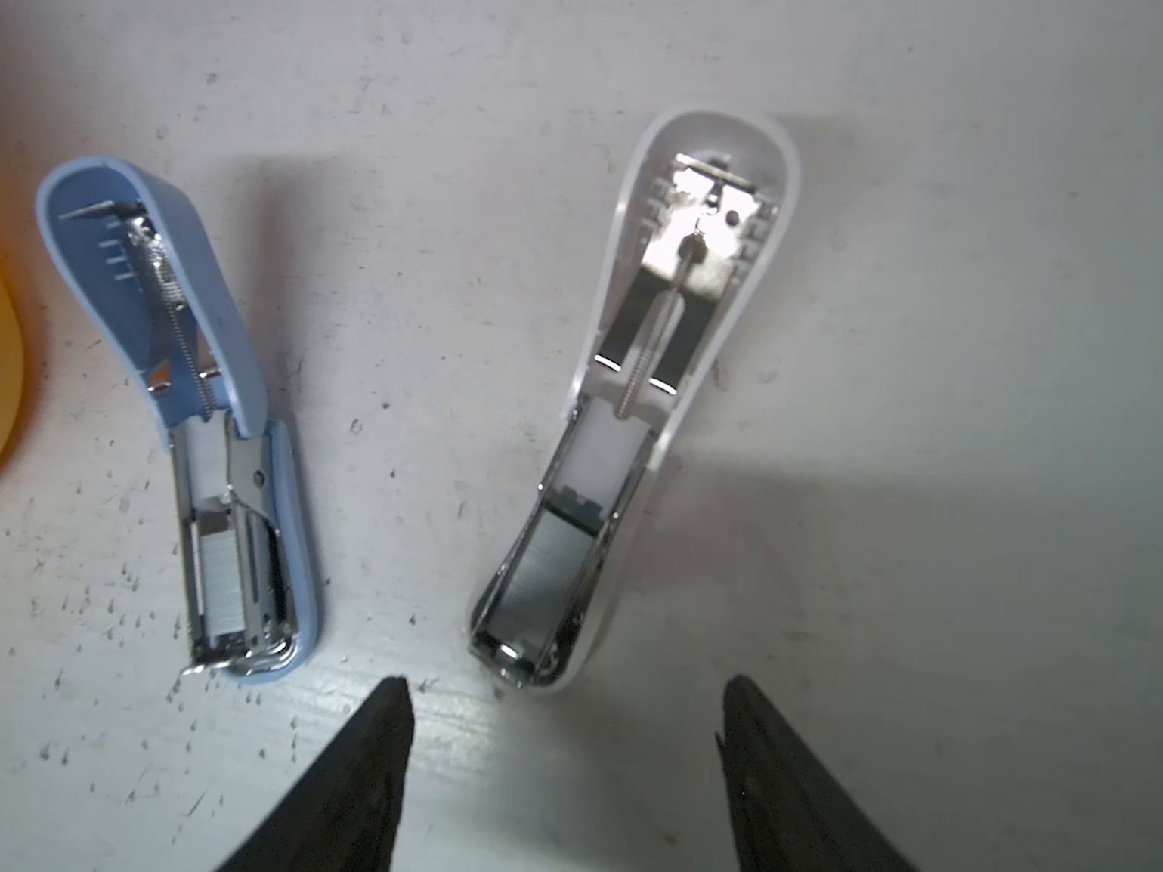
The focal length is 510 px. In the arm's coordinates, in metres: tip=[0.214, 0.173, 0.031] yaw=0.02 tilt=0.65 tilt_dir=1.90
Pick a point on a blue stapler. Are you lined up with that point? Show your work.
Blue stapler: pixel (122, 231)
Where the gripper would land if it went straight down: (578, 671)
Offset right in the image ≈ -0.092 m
Offset up in the image ≈ 0.089 m
Image right, in the arm's axes = (cos(yaw), sin(yaw)) = (cos(0.02), sin(0.02)) = (1.000, 0.020)
Image up, in the arm's axes = (-sin(yaw), cos(yaw)) = (-0.020, 1.000)
Move = offset right · image right + offset up · image up = -0.092 · (1.000, 0.020) + 0.089 · (-0.020, 1.000) = (-0.094, 0.087) m
Target = tip + move = (0.214, 0.173) + (-0.094, 0.087) = (0.120, 0.260) m
Length of the move = √((-0.094)² + 0.087²) = 0.128 m
Lined up (within 0.02 m)? 0.128 ≥ 0.02, so no
